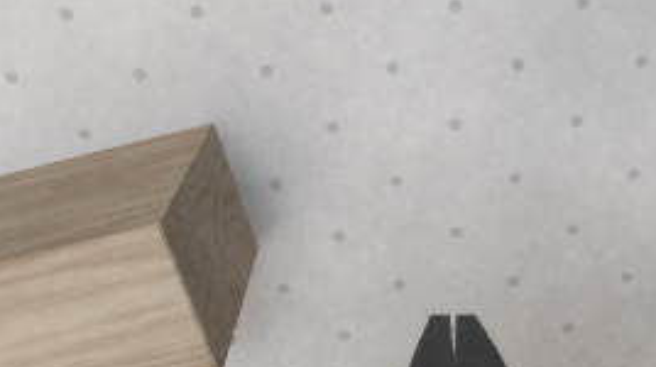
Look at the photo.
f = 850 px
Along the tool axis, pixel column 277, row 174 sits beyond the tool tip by 9.2 cm.
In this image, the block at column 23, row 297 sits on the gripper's left.
